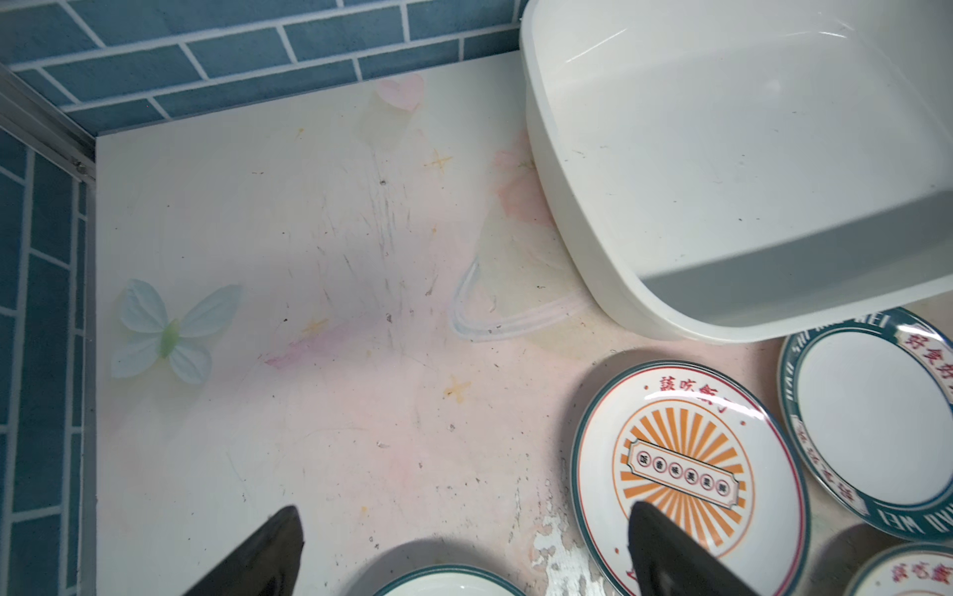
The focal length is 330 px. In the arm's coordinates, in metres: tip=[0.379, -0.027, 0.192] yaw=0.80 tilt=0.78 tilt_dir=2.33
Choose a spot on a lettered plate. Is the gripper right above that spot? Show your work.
Lettered plate: at (680, 443)
Where the gripper would land: (458, 458)
Offset right in the picture ~ 0.181 m
Offset up in the picture ~ 0.009 m
Picture right, in the arm's axes = (cos(yaw), sin(yaw)) = (cos(0.80), sin(0.80)) = (0.697, 0.717)
Picture up, in the arm's axes = (-sin(yaw), cos(yaw)) = (-0.717, 0.697)
Move = offset right * picture right + offset up * picture up = 0.181 * (0.697, 0.717) + 0.009 * (-0.717, 0.697) = (0.120, 0.136) m
Goal = tip + move = (0.379, -0.027) + (0.120, 0.136) = (0.499, 0.109) m
Distance to move = sqrt(0.120**2 + 0.136**2) = 0.181 m
Lined up (within 0.02 m)? 0.181 >= 0.02, so no
